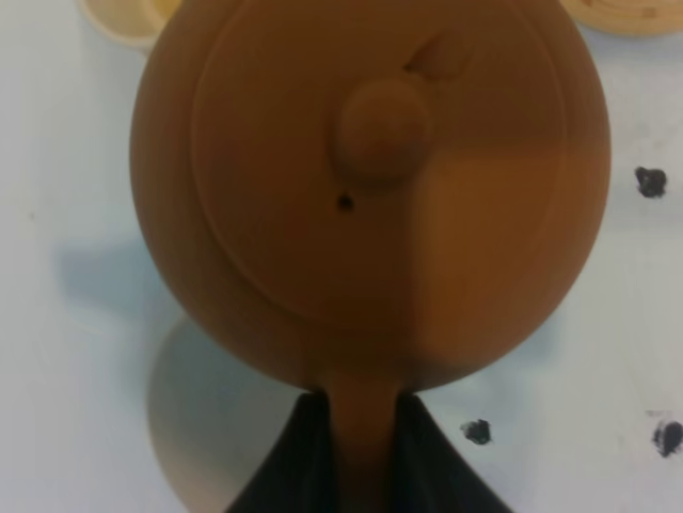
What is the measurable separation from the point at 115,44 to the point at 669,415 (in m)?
0.24

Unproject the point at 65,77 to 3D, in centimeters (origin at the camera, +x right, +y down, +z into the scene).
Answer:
(-11.6, -7.3, 27.7)

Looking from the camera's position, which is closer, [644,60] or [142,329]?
[644,60]

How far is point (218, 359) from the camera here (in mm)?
274

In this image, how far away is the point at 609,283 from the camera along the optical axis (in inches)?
8.00

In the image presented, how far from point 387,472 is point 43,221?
247 mm

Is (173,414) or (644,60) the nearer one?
(644,60)

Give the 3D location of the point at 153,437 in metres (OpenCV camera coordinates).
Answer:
(-0.086, 0.085, 0.301)

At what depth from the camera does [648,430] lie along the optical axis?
207mm

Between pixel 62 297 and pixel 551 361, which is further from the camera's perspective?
pixel 62 297

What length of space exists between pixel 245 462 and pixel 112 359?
79mm

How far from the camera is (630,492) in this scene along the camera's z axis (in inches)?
8.44

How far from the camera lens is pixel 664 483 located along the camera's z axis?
8.22 inches

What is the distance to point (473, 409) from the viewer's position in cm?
23.2

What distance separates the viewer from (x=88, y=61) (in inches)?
10.65

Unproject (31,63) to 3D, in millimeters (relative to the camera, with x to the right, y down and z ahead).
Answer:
(-132, -81, 282)

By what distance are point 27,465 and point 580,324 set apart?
0.925 ft

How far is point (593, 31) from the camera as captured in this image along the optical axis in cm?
19.0

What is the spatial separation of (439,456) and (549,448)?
158 mm

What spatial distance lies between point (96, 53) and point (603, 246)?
0.21 meters

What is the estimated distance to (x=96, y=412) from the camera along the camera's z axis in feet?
1.02
